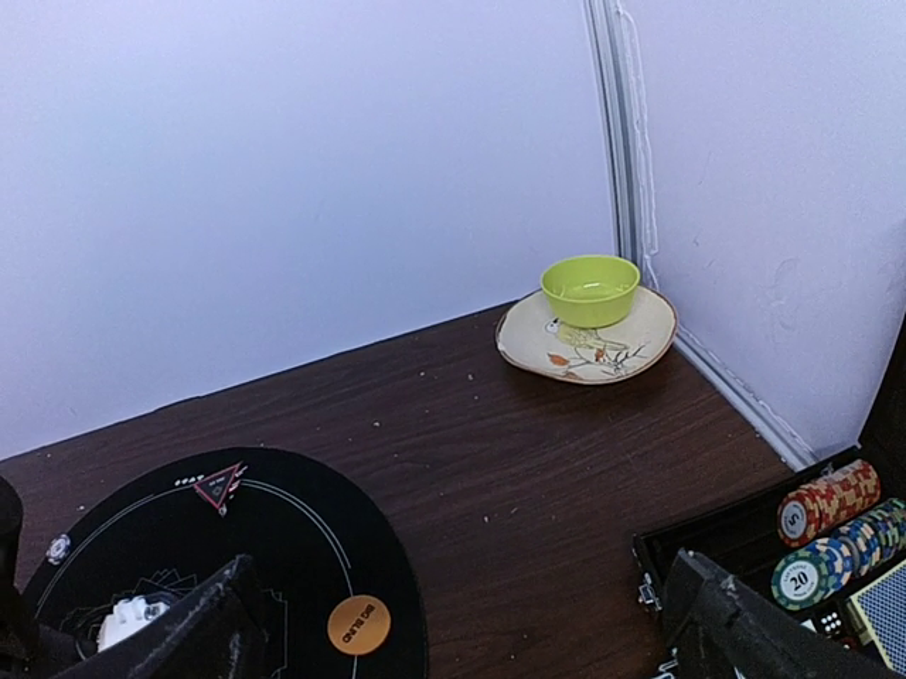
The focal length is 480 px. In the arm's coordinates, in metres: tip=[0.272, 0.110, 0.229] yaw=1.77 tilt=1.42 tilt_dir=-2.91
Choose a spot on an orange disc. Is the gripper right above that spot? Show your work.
Orange disc: pixel (360, 621)
Going straight down, the gripper lands: below the picture
Gap right in the picture ~ -0.128 m
Gap up in the picture ~ 0.092 m
Picture right, in the arm's axes = (cos(yaw), sin(yaw)) = (cos(1.77), sin(1.77)) = (-0.198, 0.980)
Picture up, in the arm's axes = (-sin(yaw), cos(yaw)) = (-0.980, -0.198)
Move = gap right * picture right + gap up * picture up = -0.128 * (-0.198, 0.980) + 0.092 * (-0.980, -0.198) = (-0.065, -0.144) m
New position = tip + move = (0.272, 0.110) + (-0.065, -0.144) = (0.207, -0.034) m
Length of the move = sqrt((-0.065)**2 + (-0.144)**2) = 0.158 m
Lined up (within 0.02 m)? 0.158 >= 0.02, so no
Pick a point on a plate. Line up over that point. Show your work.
Plate: pixel (535, 343)
Going straight down, the gripper lands: below the picture
Gap right in the picture ~ 0.033 m
Gap up in the picture ~ 0.391 m
Picture right, in the arm's axes = (cos(yaw), sin(yaw)) = (cos(1.77), sin(1.77)) = (-0.198, 0.980)
Picture up, in the arm's axes = (-sin(yaw), cos(yaw)) = (-0.980, -0.198)
Move = gap right * picture right + gap up * picture up = 0.033 * (-0.198, 0.980) + 0.391 * (-0.980, -0.198) = (-0.390, -0.045) m
New position = tip + move = (0.272, 0.110) + (-0.390, -0.045) = (-0.118, 0.065) m
Length of the move = sqrt((-0.390)**2 + (-0.045)**2) = 0.393 m
Lined up before moving (within 0.02 m)? 0.393 >= 0.02, so no
